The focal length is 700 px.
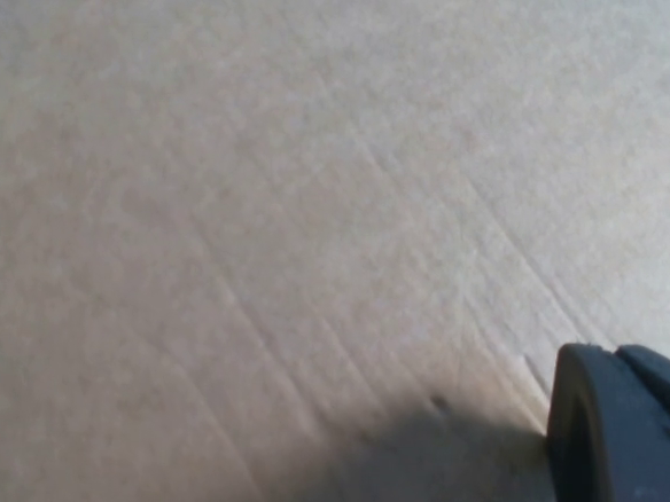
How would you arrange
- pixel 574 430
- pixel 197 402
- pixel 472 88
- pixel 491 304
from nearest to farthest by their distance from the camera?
pixel 574 430, pixel 197 402, pixel 491 304, pixel 472 88

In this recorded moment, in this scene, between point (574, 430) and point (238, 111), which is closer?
point (574, 430)

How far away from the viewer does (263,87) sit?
0.162m

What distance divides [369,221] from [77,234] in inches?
2.33

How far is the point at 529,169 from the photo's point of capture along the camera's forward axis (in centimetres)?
17.0

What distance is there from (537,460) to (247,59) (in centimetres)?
10.8

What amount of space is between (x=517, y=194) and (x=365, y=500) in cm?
8.1

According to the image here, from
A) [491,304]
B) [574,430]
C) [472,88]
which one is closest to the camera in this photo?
[574,430]

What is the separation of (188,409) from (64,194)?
0.049m

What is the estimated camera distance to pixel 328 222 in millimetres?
149

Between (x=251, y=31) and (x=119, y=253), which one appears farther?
(x=251, y=31)

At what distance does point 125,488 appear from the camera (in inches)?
4.52

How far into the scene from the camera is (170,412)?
0.401 feet

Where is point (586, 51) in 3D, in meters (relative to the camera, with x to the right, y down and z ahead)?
(0.071, -0.057, 0.197)

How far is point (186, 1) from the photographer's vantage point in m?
0.169

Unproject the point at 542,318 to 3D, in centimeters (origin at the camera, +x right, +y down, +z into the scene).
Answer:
(4.5, 1.5, 15.1)

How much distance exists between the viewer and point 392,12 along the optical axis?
0.185 m

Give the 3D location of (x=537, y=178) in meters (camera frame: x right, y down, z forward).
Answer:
(0.049, -0.018, 0.170)

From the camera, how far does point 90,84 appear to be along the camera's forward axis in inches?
5.92

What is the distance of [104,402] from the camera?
4.74 inches

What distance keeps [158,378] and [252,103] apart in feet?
0.220

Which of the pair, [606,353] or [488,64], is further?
[488,64]

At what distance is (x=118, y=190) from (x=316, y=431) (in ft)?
0.201
